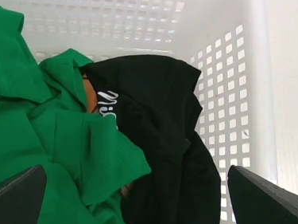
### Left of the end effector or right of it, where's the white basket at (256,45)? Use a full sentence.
Horizontally, the white basket at (256,45) is offset from the gripper to the right.

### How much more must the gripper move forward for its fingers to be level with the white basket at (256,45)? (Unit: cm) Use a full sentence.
Along the gripper's pointing direction, the white basket at (256,45) lies ahead of the fingertips by 11.4 cm.

